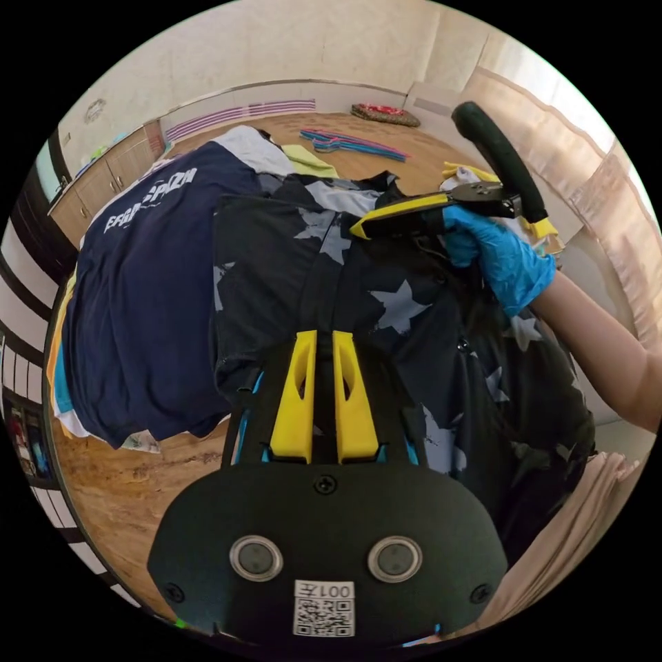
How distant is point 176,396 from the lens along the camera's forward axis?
0.575 feet

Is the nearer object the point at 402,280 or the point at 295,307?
the point at 295,307

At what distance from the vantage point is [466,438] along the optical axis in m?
0.145

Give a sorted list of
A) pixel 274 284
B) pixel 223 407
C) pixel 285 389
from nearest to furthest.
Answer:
pixel 285 389 < pixel 274 284 < pixel 223 407

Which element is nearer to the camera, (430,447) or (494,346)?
(430,447)

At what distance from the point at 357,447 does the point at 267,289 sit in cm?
16.2

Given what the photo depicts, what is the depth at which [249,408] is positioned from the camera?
7.3 cm

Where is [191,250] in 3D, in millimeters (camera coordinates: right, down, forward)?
(-186, -110, 198)

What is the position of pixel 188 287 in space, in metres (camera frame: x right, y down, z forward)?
(-0.173, -0.057, 0.188)

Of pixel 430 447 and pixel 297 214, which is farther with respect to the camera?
pixel 297 214

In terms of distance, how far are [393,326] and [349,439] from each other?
6.44 inches

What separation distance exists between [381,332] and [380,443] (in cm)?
15.2

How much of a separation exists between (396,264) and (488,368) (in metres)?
0.187

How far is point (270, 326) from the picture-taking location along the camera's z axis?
175mm

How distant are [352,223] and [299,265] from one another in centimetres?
9.9

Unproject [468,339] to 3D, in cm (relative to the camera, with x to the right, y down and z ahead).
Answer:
(17.7, 0.6, 22.0)

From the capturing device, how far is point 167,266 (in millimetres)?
184

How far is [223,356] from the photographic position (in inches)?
6.53

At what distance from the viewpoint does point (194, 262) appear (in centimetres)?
19.5

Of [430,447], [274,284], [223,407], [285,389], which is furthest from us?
[223,407]

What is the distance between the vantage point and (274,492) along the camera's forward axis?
0.141 ft

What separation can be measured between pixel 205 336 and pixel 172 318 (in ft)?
0.165

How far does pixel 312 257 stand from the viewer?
202 millimetres
